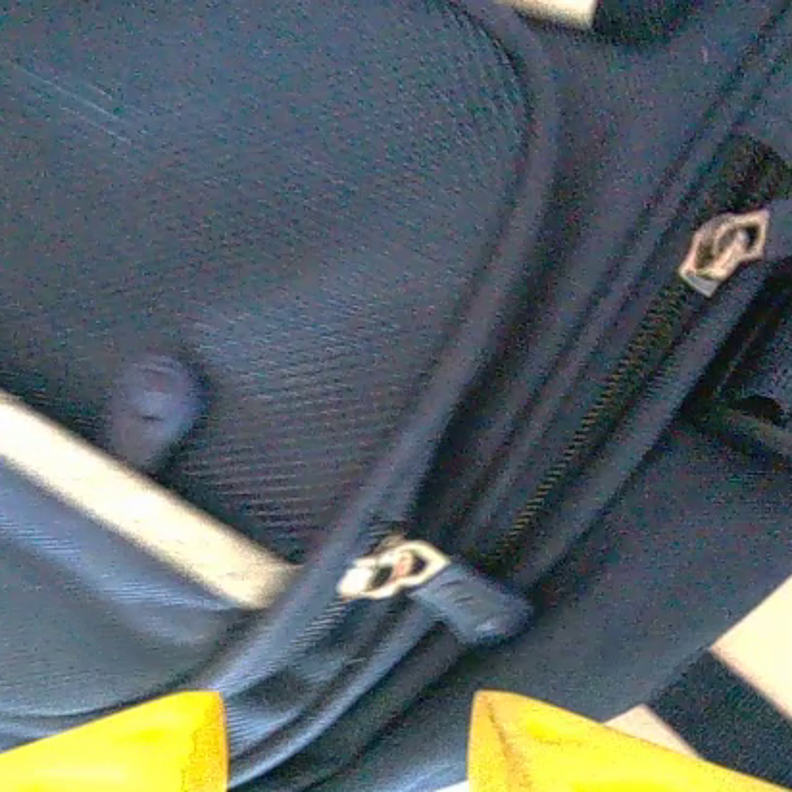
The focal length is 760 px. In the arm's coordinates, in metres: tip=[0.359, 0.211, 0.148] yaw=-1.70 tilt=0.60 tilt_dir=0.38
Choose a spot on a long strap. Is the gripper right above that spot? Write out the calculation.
Long strap: at (723, 719)
Where the gripper would land: (444, 644)
Gap right in the image ≈ 0.061 m
Gap up in the image ≈ -0.028 m
Image right, in the arm's axes = (cos(yaw), sin(yaw)) = (cos(-1.70), sin(-1.70)) = (-0.129, -0.992)
Image up, in the arm's axes = (-sin(yaw), cos(yaw)) = (0.992, -0.129)
Move = gap right · image right + gap up · image up = 0.061 · (-0.129, -0.992) + (-0.028) · (0.992, -0.129) = (-0.036, -0.057) m
New position = tip + move = (0.359, 0.211) + (-0.036, -0.057) = (0.323, 0.154) m
Length of the move = √((-0.036)² + (-0.057)²) = 0.067 m
Lined up (within 0.02 m)? 0.067 ≥ 0.02, so no
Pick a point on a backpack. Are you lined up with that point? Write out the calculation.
Backpack: at (348, 366)
Where the gripper would land: (444, 644)
Gap right in the image ≈ -0.012 m
Gap up in the image ≈ 0.052 m
Image right, in the arm's axes = (cos(yaw), sin(yaw)) = (cos(-1.70), sin(-1.70)) = (-0.129, -0.992)
Image up, in the arm's axes = (-sin(yaw), cos(yaw)) = (0.992, -0.129)
Move = gap right · image right + gap up · image up = -0.012 · (-0.129, -0.992) + 0.052 · (0.992, -0.129) = (0.053, 0.005) m
New position = tip + move = (0.359, 0.211) + (0.053, 0.005) = (0.412, 0.216) m
Length of the move = √(0.053² + 0.005²) = 0.053 m
Lined up (within 0.02 m)? 0.053 ≥ 0.02, so no
